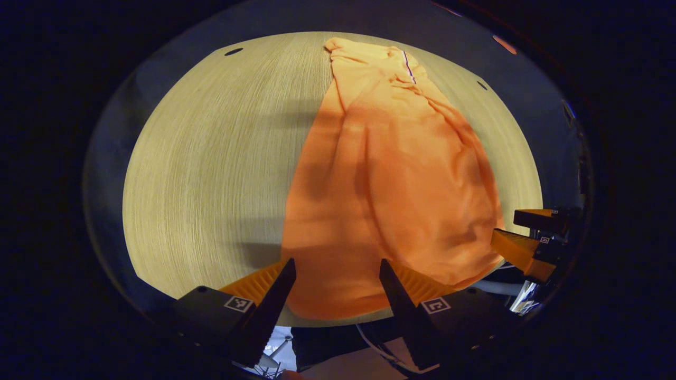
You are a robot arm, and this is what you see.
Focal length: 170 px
Operator: What's the depth of the orange shirt seen at (391, 174) in this frame?
Robot: 0.172 m
Operator: Work out how far the surface at (273, 289) is from the camera's viewpoint.
Robot: 0.091 m
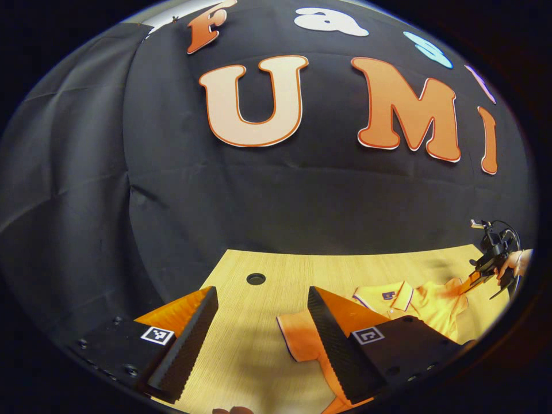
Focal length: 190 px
Operator: What's the depth of the black cloth wall seen at (296, 207) in this frame?
Robot: 0.530 m
Operator: Work out how far the surface at (249, 195) is from the camera's viewpoint.
Robot: 0.545 m
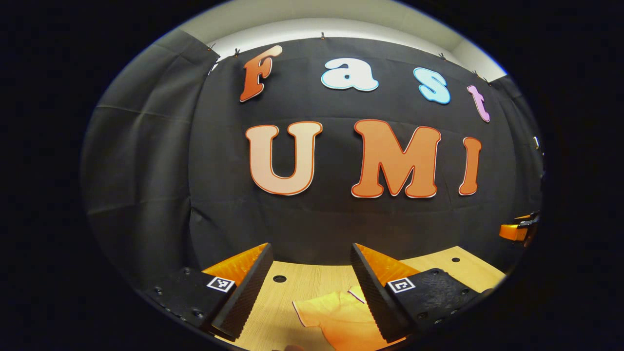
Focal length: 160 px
Operator: What's the depth of the wooden table seen at (292, 292) in this frame?
Robot: 0.423 m
Operator: Work out how far the surface at (178, 191) is from the camera's viewpoint.
Robot: 0.517 m
